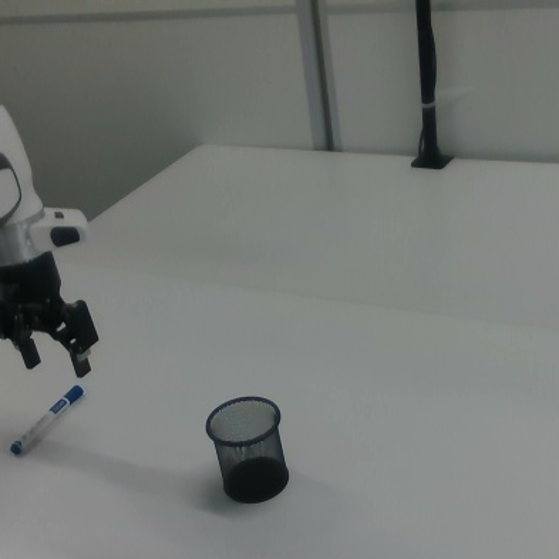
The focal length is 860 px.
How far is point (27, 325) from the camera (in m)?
1.097
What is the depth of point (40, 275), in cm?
103.7
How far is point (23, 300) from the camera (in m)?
1.041
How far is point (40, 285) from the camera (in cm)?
104.1
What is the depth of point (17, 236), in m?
0.998
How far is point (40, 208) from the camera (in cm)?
102.4
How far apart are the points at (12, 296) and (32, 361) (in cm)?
13.5
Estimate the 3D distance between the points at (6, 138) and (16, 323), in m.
0.247
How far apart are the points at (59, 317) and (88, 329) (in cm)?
3.9
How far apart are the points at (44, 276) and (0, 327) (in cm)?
13.0
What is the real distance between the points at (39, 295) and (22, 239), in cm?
7.5
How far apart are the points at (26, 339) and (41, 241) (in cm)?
17.6
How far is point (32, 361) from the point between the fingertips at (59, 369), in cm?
4.2
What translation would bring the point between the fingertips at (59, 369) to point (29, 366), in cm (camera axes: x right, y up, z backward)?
-4.2, 0.3, -0.9
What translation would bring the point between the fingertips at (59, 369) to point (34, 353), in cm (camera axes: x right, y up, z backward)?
-3.7, 2.0, -1.5
